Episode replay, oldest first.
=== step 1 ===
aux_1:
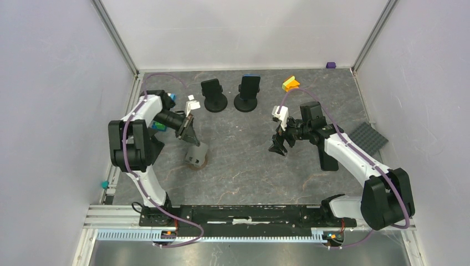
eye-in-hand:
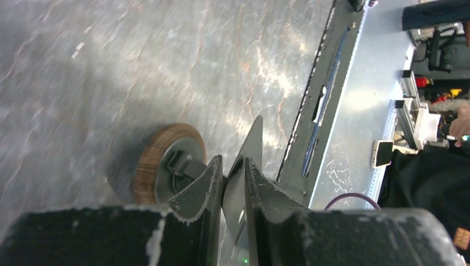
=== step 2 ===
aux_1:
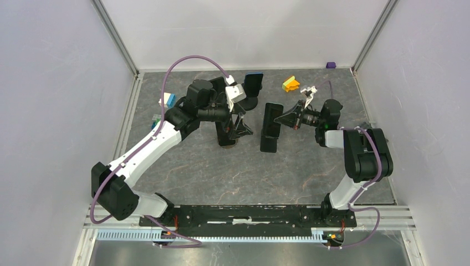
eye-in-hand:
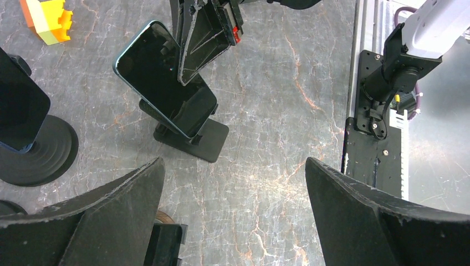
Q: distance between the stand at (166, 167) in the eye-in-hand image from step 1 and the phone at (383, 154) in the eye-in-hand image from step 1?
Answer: ~0.686 meters
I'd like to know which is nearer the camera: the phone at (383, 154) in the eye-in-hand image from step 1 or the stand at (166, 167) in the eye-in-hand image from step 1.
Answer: the stand
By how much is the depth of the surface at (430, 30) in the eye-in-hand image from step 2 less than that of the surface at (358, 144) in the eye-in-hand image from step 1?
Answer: 0.263 meters
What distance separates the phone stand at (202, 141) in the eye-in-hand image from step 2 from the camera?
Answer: ~0.409 meters
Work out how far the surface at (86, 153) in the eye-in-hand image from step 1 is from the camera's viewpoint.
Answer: ~0.184 meters
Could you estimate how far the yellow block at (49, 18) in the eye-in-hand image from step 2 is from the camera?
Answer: ~0.411 meters
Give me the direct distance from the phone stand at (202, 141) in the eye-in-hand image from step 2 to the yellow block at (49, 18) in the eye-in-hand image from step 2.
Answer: ~0.341 meters
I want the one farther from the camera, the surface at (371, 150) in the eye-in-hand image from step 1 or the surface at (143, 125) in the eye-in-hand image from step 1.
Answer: the surface at (371, 150) in the eye-in-hand image from step 1
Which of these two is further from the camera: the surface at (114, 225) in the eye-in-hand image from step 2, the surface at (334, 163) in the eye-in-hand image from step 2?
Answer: the surface at (334, 163) in the eye-in-hand image from step 2
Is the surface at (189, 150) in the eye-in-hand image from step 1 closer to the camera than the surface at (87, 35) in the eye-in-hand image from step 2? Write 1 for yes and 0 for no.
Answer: 1
